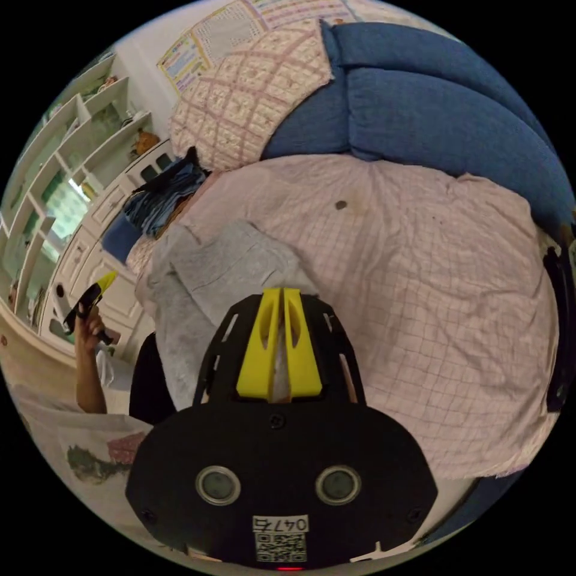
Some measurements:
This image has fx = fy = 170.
Q: between the spot at <330, 159> and the spot at <418, 283> which is further from camera
(A) the spot at <330, 159>
(B) the spot at <418, 283>
A: A
Q: What's the depth to the spot at <262, 167>?
(A) 38 centimeters
(B) 71 centimeters
A: B
Q: what is distance of the spot at <384, 278> to the camera
(A) 9 centimeters
(B) 31 centimeters
(C) 17 centimeters
A: B
Q: Give the 3D distance separating the spot at <418, 283> and the spot at <263, 152>.
(A) 50 centimeters
(B) 94 centimeters
A: B
Q: What is the depth value of the spot at <372, 285>?
(A) 47 centimeters
(B) 31 centimeters
A: B
Q: Estimate the distance between the camera and the spot at <383, 289>.
(A) 30 centimeters
(B) 58 centimeters
A: A
